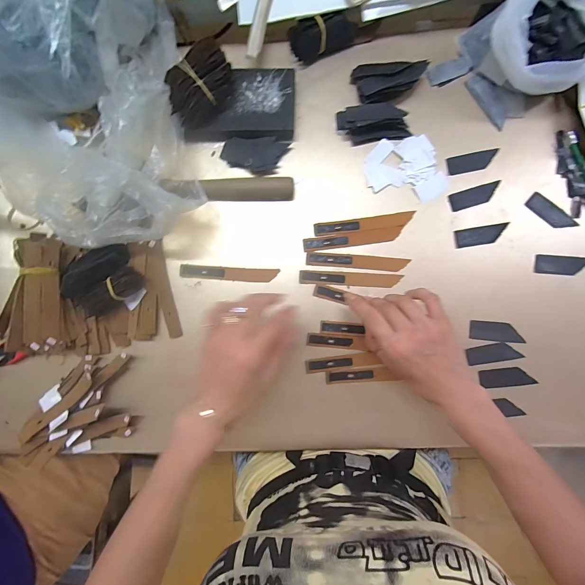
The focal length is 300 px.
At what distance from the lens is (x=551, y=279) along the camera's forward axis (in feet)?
1.200

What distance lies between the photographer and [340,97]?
0.388 metres

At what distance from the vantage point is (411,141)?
0.380 m

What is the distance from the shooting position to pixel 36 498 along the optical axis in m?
0.463

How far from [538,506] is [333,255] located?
313mm

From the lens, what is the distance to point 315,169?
389 millimetres

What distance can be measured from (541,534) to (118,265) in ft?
1.692

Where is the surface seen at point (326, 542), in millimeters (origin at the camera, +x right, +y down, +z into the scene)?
(23, 173, 210)

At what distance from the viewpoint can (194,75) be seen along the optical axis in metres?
0.335

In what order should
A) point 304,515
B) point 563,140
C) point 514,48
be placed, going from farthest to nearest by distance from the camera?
point 563,140 > point 514,48 > point 304,515

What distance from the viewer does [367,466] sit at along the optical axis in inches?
14.37

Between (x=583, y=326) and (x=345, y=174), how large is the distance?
342 millimetres

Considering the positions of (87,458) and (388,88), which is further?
(87,458)

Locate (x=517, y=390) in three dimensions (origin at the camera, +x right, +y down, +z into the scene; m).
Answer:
(0.270, 0.118, 0.364)

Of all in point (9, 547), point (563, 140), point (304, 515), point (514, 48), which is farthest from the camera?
point (9, 547)

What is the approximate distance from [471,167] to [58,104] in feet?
1.632

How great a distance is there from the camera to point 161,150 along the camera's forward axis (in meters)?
0.346

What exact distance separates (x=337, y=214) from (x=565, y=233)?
0.910 ft

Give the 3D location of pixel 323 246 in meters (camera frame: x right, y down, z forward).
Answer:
(0.039, -0.058, 0.379)

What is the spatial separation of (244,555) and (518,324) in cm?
37.3

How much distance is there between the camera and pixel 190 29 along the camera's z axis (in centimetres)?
40.4

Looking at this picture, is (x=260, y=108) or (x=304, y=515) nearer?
(x=304, y=515)

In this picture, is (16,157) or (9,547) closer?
(16,157)
